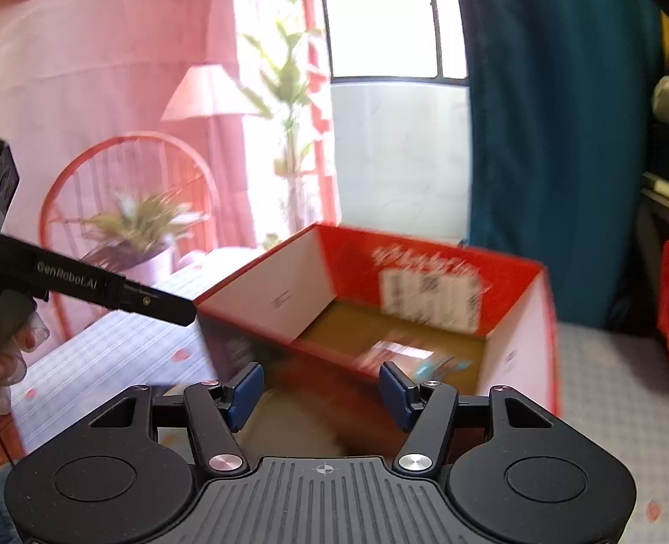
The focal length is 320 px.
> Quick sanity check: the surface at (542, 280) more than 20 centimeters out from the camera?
yep
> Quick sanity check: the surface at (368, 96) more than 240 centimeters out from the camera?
nope
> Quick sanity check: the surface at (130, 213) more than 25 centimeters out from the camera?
yep
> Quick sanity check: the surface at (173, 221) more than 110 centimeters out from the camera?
nope
